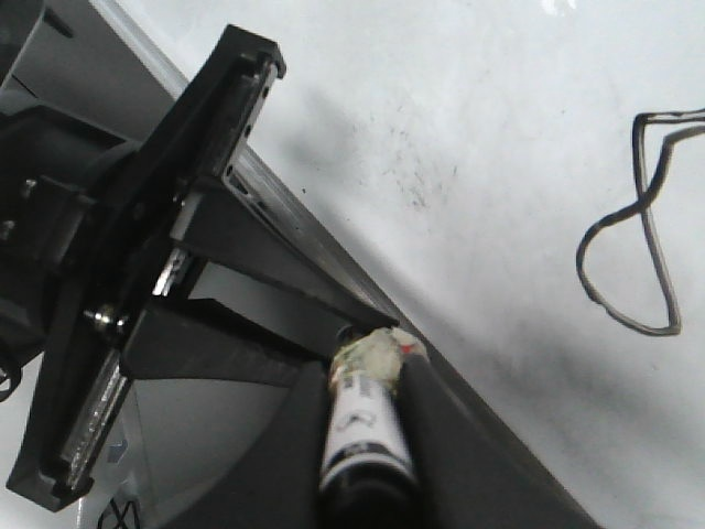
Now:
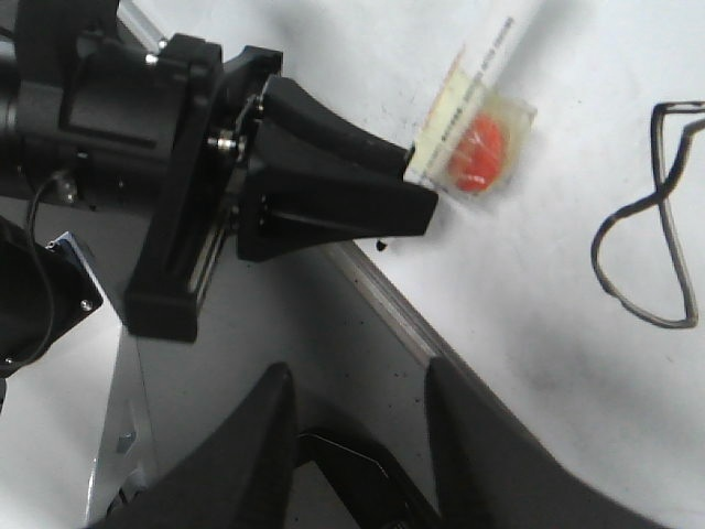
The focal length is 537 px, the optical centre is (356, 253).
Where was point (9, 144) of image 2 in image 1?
moved
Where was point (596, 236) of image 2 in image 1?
[581, 244]
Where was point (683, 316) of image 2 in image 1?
[667, 324]
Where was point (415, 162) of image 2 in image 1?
moved
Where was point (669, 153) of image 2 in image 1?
[650, 163]
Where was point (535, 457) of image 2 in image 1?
on the gripper
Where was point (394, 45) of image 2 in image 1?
[382, 55]
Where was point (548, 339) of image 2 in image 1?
[535, 347]
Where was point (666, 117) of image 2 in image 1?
[648, 127]
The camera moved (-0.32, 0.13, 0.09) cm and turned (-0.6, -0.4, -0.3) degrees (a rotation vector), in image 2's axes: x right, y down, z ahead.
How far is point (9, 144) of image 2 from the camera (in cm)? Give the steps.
Same point in image 1: it moved, so can't triangulate
Estimated depth: about 17.8 cm
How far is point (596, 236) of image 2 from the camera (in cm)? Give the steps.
Same point in image 1: (581, 244)
Lens distortion: small
Corrected for the turn = (581, 244) rotated by (0.6, 0.4, 0.3) degrees = (586, 240)
Disparity in x = 586 - 596 = -10 px
Pixels from centre = 586 - 356 = 230 px
Depth = (focal length * move right - pixels from centre * move ahead) / disparity = (537 * (-0.32) - 230 * 0.09) / (-10) = (-171.84 - 20.7) / (-10) = -192.54 / (-10) = 19.3 cm
